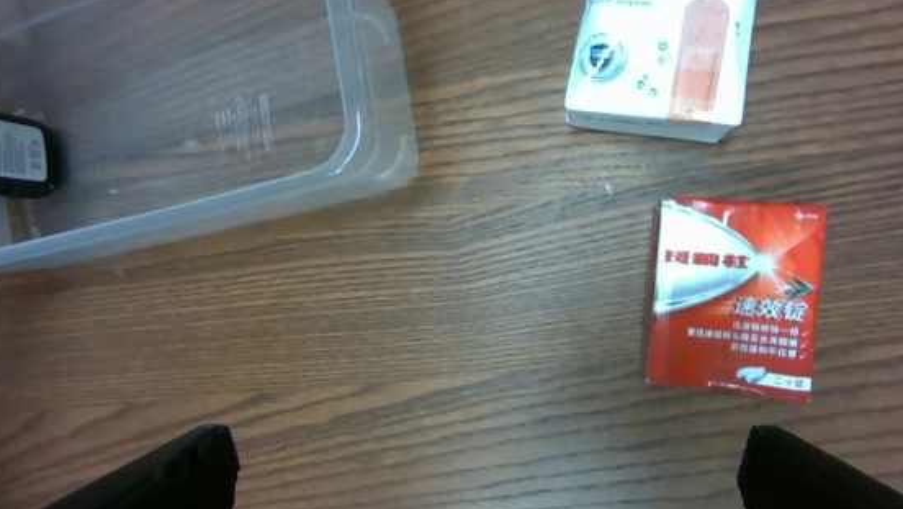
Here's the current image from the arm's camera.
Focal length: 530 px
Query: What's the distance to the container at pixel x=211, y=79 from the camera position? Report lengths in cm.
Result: about 33.4 centimeters
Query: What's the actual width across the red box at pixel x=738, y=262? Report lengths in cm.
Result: about 6.9 centimeters
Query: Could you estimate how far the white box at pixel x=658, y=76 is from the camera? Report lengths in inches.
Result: about 9.3 inches
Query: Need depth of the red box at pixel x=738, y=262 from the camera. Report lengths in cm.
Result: about 23.5 centimeters
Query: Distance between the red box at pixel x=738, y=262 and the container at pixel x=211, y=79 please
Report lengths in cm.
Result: about 32.3 centimeters
